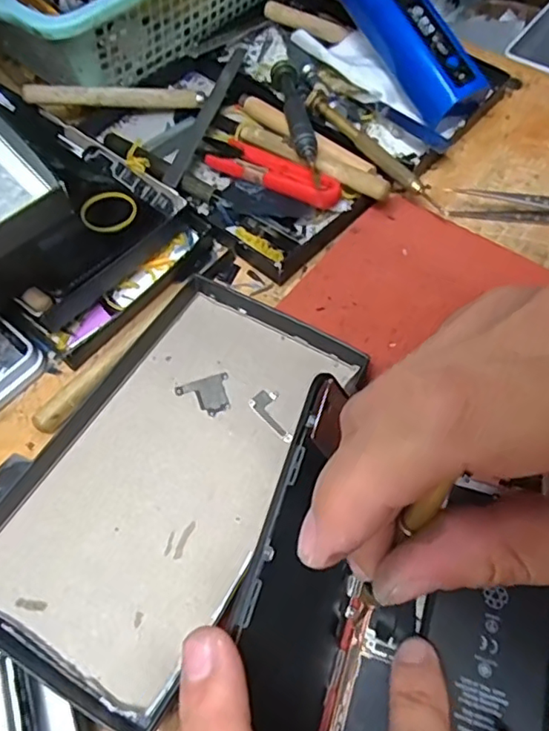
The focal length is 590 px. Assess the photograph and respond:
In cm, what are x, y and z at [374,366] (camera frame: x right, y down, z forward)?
(4.6, 0.1, 27.2)

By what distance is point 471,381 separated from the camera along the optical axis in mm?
112

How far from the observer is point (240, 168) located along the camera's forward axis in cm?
32.4

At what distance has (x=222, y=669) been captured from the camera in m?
0.148

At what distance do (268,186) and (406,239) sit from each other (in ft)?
0.262

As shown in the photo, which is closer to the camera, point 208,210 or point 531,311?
point 531,311

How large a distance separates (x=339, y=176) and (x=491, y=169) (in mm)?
95

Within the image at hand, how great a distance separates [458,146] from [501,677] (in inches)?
11.00

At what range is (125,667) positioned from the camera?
20.7 cm

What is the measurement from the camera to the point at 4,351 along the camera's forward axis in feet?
0.918

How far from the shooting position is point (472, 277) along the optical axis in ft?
0.971

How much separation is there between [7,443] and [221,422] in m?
0.101

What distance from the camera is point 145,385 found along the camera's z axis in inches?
10.45

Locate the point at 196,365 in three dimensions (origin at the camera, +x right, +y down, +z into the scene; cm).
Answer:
(-3.6, 0.0, 27.2)

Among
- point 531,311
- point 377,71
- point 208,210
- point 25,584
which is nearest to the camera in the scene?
point 531,311

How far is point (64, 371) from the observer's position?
0.286 meters

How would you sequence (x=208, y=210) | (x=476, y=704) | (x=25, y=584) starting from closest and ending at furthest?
1. (x=476, y=704)
2. (x=25, y=584)
3. (x=208, y=210)

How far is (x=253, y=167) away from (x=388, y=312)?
112 millimetres

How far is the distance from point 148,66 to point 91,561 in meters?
0.299

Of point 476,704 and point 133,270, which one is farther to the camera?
point 133,270

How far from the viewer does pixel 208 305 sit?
0.288 metres

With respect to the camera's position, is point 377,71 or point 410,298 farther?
point 377,71

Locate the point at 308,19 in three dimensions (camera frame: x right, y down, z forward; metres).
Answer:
(0.022, -0.228, 0.385)
